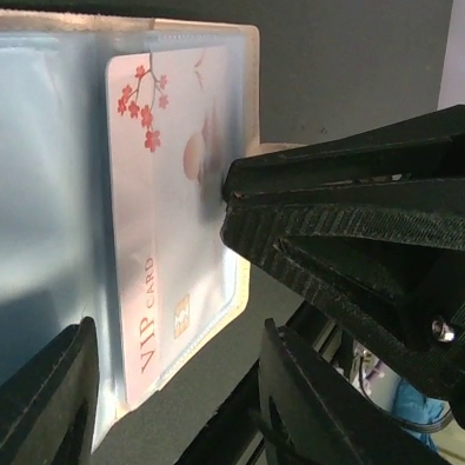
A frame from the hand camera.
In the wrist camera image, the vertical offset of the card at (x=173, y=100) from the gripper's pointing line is 0.041 metres up.
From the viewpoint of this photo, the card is 0.117 metres away.
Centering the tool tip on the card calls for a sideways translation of 0.002 metres to the left.
